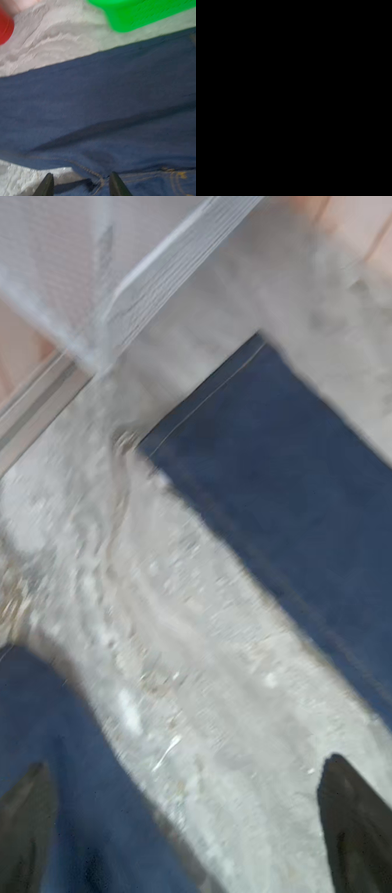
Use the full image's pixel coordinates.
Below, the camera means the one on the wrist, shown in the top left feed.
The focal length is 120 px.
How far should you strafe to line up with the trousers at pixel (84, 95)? 1.1 centimetres to the right
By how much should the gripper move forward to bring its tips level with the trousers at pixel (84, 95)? approx. 16.4 centimetres
